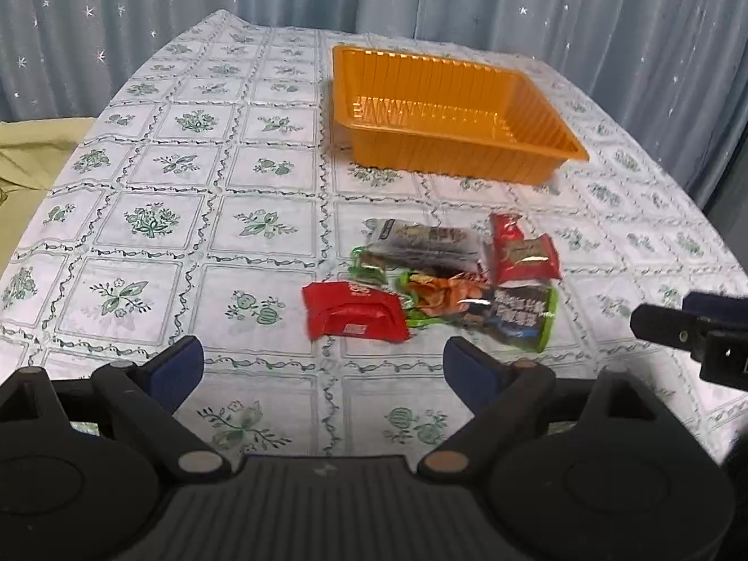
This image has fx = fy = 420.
To pick up the red snack packet near (339, 309), how wide is it across, in cm? Digits only. Answer: 3.5
Depth check: which is nearer the camera, the orange plastic tray near (411, 110) or the red snack packet near (339, 309)? Answer: red snack packet
What is the longest dimension of the red snack packet near (339, 309), in cm? Digits only. Answer: 6.4
